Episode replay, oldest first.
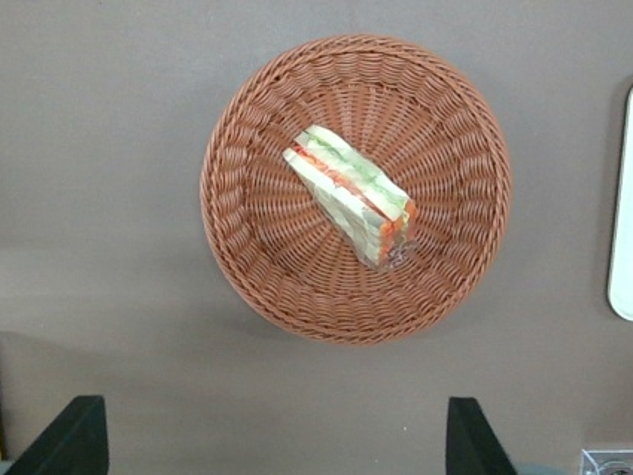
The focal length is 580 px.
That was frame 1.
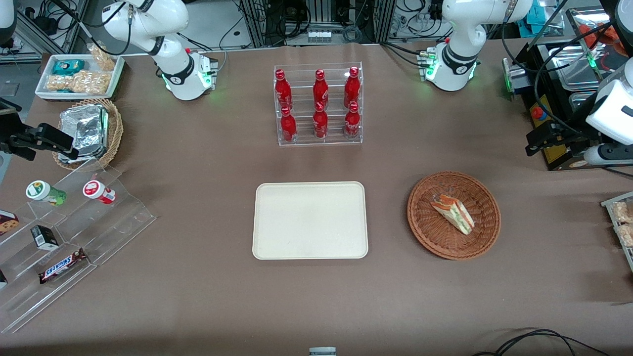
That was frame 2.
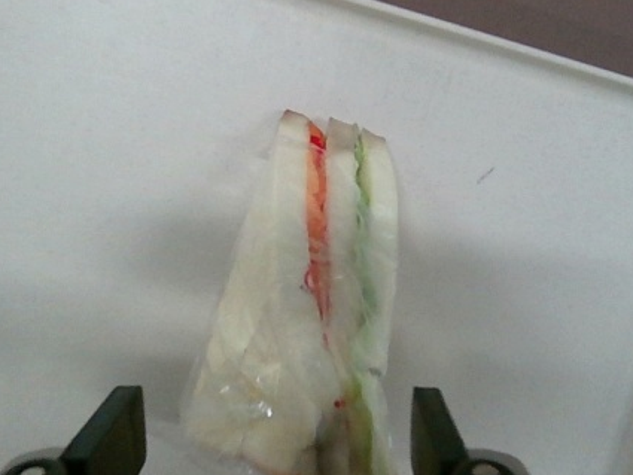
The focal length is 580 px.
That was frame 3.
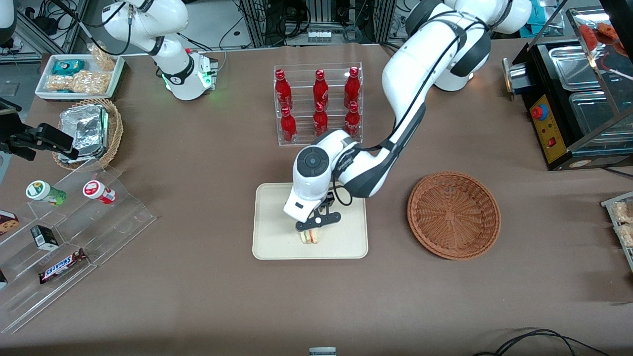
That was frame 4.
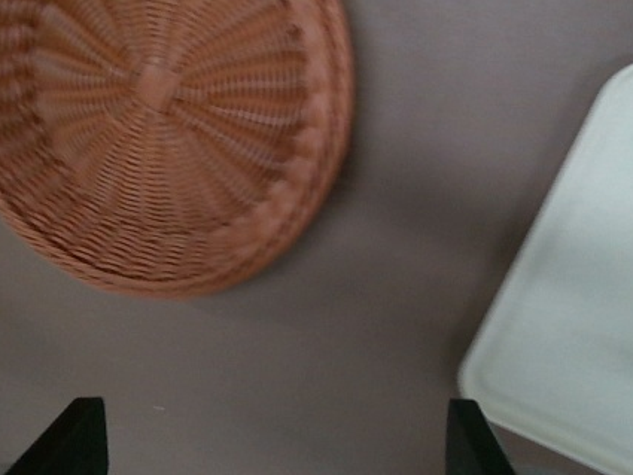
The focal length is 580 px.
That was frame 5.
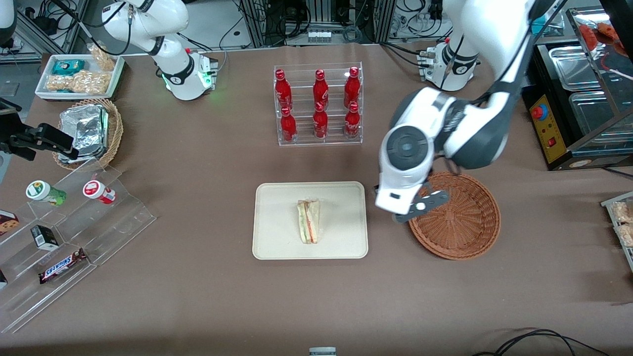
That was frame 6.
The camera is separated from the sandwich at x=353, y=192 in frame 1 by 50.0 cm.
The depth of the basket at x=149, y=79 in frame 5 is 41.6 cm.
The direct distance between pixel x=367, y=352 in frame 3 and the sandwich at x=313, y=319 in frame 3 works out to 2.3 cm.
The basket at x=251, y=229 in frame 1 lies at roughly 58.8 cm from the camera.
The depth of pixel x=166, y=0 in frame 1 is 56.0 cm.
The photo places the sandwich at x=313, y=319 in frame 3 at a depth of 21.0 cm.
